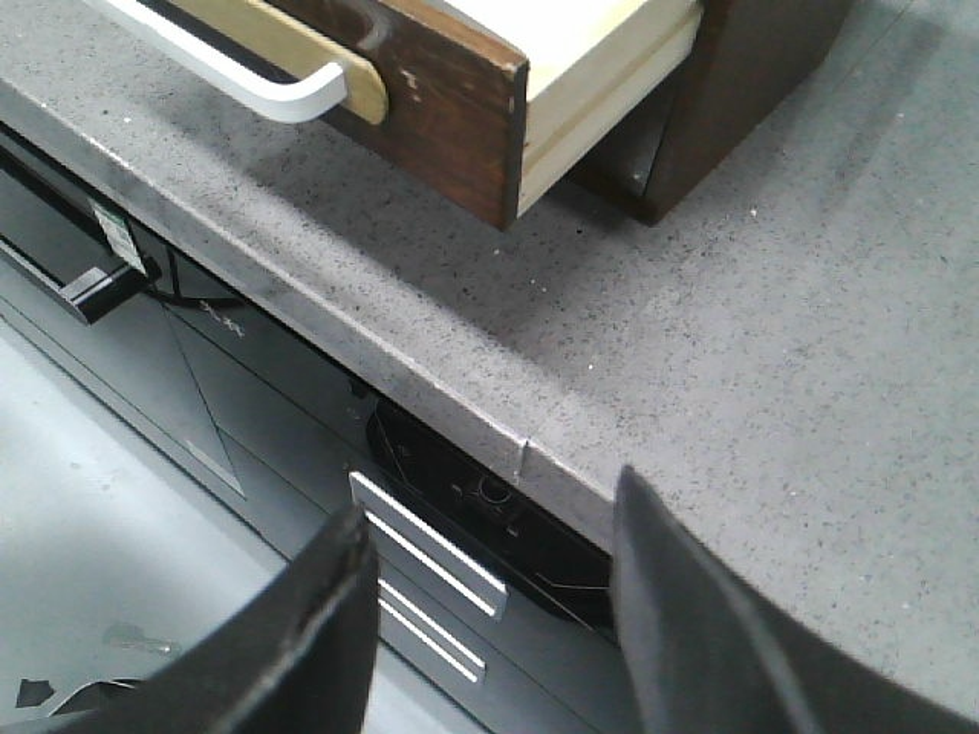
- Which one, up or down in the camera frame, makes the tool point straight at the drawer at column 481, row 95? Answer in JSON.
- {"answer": "up"}
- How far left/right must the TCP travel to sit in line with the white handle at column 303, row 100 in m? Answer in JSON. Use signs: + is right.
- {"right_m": -0.074}
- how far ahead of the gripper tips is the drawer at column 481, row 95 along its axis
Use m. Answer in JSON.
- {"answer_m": 0.180}
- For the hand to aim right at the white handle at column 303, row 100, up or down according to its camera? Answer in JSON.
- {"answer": "up"}
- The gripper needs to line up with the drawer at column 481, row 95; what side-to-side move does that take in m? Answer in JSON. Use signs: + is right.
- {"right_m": -0.006}
